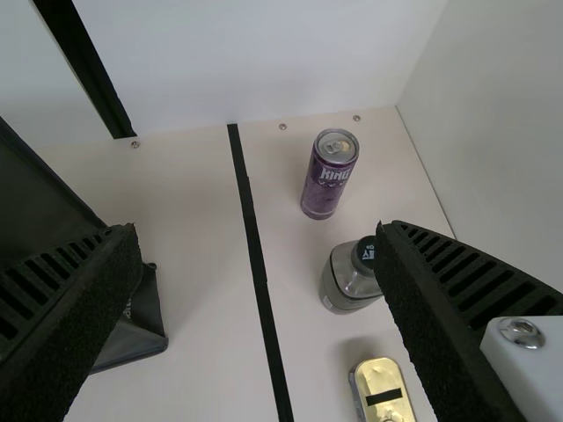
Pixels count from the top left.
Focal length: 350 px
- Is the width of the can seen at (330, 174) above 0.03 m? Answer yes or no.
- yes
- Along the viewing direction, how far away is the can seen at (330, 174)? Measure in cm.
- About 42.3 cm from the camera.
